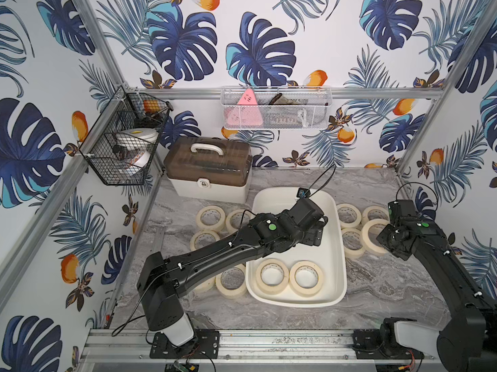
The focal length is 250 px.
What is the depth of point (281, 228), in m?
0.533
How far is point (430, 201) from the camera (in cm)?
105.3
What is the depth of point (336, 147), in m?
1.174
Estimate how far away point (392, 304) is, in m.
0.843
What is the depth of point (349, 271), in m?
0.911
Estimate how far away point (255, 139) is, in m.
1.146
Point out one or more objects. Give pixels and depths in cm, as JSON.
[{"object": "brown lidded storage case", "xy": [219, 170], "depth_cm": 100.9}]
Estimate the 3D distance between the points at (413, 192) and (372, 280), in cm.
53.2
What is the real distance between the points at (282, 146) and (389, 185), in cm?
53.2
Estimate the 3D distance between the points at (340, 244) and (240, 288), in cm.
37.3
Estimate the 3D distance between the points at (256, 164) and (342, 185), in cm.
42.7
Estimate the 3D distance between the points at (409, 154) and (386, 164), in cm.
11.7
